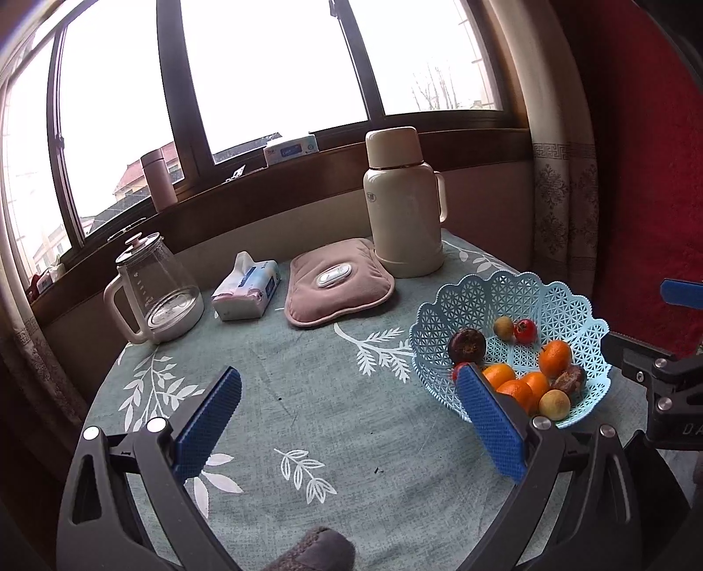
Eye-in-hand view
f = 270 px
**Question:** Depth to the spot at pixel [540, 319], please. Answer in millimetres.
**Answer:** The camera is 266 mm from the spot at pixel [540, 319].

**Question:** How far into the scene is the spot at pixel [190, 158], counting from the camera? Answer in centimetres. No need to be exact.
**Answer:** It's about 62 cm away.

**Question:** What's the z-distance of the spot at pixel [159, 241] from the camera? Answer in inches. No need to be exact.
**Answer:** 16 in, roughly.

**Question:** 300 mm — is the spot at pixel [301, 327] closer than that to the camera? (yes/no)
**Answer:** No.

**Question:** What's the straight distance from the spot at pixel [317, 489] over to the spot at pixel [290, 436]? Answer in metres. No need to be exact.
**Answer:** It's about 0.07 m.

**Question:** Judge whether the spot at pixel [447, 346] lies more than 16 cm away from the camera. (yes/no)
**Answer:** Yes.

